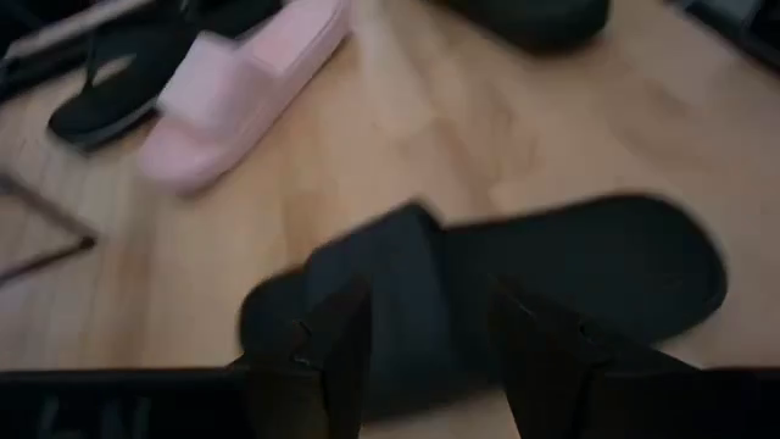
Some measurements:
1. By how much should the gripper move forward to bring its tips level with the pink slide @ (237, 83)? Use centimetres.
~24.4 cm
2. What's the approach distance from the fingertips to the black slide @ (613, 254)? Use centimetres.
~8.7 cm
3. In the image from the wrist camera, what shift lines the gripper up on the pink slide @ (237, 83)? Use centimetres.
13.9 cm to the left / 5.3 cm up
4. How far is the black slide @ (613, 254) laterally from where the fingertips are? Use centimetres.
10.3 cm to the right
